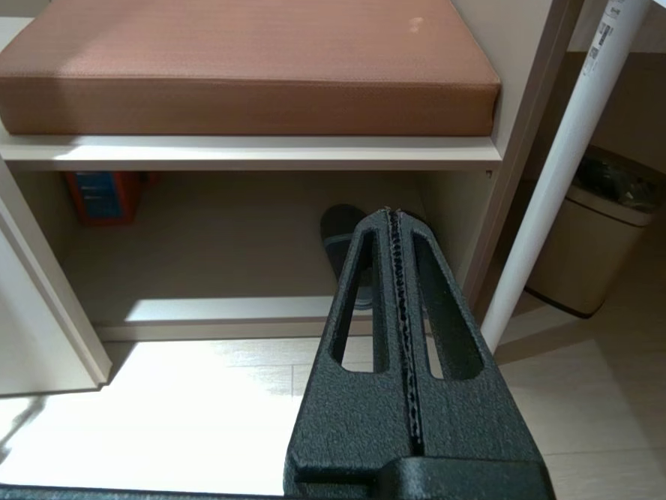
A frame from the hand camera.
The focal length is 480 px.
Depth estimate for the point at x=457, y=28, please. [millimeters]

764 mm

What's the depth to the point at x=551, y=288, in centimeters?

99.9 cm

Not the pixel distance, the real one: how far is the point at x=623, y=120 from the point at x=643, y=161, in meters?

0.164 m

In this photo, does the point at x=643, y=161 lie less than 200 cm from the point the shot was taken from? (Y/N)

Y

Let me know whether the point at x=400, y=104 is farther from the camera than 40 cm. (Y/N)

Y

